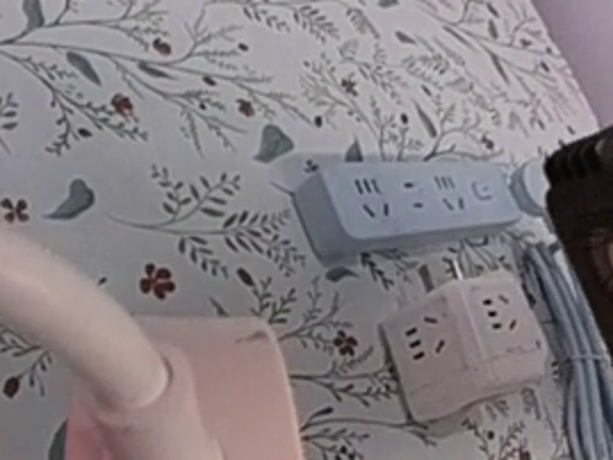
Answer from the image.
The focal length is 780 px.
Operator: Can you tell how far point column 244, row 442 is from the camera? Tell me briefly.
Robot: 8.5cm or so.
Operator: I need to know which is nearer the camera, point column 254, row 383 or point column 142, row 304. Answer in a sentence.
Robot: Point column 254, row 383 is closer.
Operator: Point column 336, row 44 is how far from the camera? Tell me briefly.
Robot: Approximately 50.6cm.
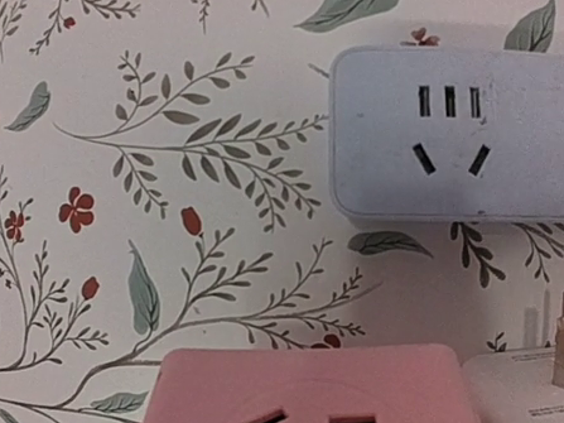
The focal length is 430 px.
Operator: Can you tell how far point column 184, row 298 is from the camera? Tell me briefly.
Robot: 13.9cm or so.
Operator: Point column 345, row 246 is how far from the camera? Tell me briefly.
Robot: Approximately 12.8cm.
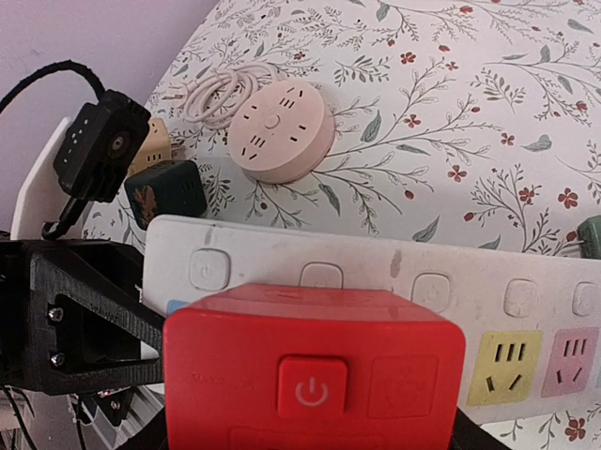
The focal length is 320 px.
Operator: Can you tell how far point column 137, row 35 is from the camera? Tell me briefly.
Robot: 43.6cm or so.
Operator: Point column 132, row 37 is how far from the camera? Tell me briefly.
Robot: Approximately 43.1cm.
